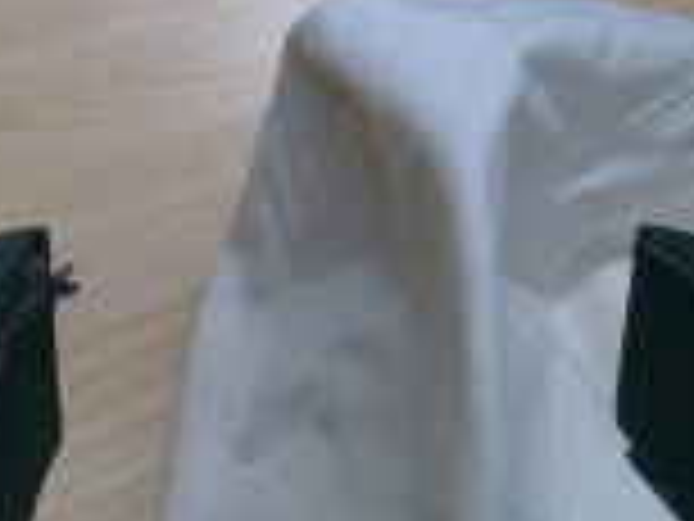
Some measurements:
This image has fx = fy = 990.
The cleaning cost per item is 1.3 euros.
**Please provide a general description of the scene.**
A pale, creased piece of fabric is draped over a light surface with a wood grain. Two dark gripper fingers are visible at the left and right edges of the view.

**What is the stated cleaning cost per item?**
The stated cleaning cost is 1.3 euros per item.

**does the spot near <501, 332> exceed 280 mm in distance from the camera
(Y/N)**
N

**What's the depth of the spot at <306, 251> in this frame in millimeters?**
248 mm

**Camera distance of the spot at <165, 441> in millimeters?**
254 mm

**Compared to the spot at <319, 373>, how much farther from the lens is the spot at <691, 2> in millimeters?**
191 mm

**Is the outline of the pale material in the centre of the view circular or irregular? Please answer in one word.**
Irregular

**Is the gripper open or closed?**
The gripper is open.

